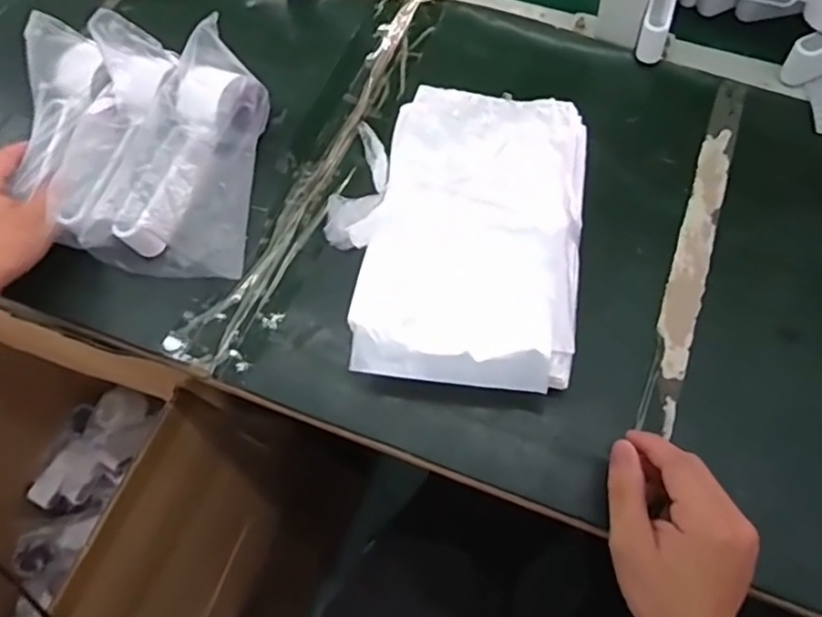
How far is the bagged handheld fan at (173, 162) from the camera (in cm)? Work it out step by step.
Opposite edges: (215, 13), (106, 263)
Real size ≈ 21.7 cm
Apparent size = sqrt((215 - 106)^2 + (263 - 13)^2) = 273 px
Focal length ≈ 620 px
Distance = focal length * real size / apparent size = 620 * 21.7 / 273 = 49.3 cm
